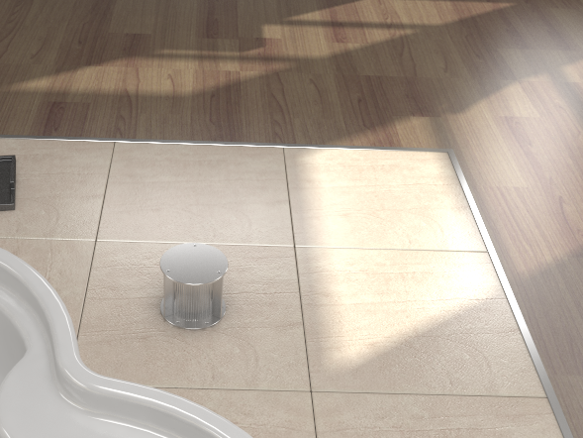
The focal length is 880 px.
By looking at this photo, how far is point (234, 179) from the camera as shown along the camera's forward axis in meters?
2.45

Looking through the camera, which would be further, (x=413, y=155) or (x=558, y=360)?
(x=413, y=155)

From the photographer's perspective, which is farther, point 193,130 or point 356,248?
point 193,130

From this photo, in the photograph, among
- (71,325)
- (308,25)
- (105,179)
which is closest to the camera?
(71,325)

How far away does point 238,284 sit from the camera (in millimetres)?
2074

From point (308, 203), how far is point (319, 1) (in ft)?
4.87

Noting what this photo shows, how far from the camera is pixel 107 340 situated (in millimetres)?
1878

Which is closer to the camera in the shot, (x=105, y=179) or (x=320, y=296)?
(x=320, y=296)

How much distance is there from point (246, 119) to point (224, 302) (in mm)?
894

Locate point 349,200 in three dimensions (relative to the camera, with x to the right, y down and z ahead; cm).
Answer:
(16, -5, 241)

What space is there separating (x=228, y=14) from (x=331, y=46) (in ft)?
1.51

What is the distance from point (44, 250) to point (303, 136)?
0.92 meters

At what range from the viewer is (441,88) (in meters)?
3.03

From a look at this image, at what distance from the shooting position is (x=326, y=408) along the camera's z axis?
5.82 ft

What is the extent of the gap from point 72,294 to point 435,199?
1032 mm

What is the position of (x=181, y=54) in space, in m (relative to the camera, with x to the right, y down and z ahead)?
(-0.39, -0.58, 3.11)

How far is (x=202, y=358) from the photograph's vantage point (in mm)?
1860

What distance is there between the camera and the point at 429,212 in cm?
240

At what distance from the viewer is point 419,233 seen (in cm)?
231

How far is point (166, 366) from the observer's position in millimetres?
1830

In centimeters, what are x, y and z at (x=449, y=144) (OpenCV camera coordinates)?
(48, -23, 272)

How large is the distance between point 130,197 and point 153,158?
0.71 ft

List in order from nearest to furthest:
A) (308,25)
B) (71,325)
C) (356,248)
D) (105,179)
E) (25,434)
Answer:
(25,434)
(71,325)
(356,248)
(105,179)
(308,25)
